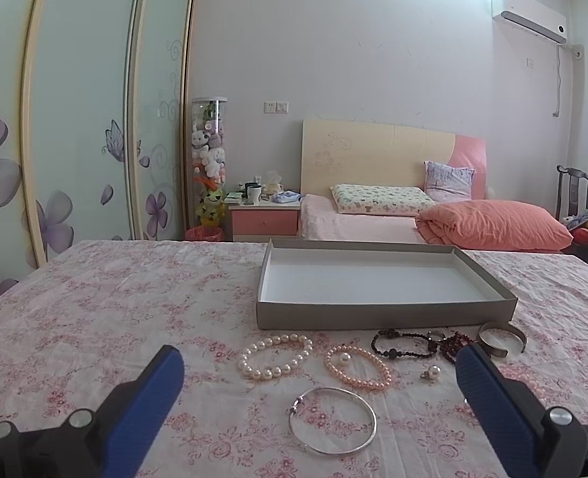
deeper of the loose pearl charm at (431, 373) and the surface at (309, 422)	the loose pearl charm at (431, 373)
lens-to-floral bedsheet at (108, 326) distance	34.1 centimeters
front-most of the shallow grey box at (379, 315), the surface at (260, 220)	the shallow grey box at (379, 315)
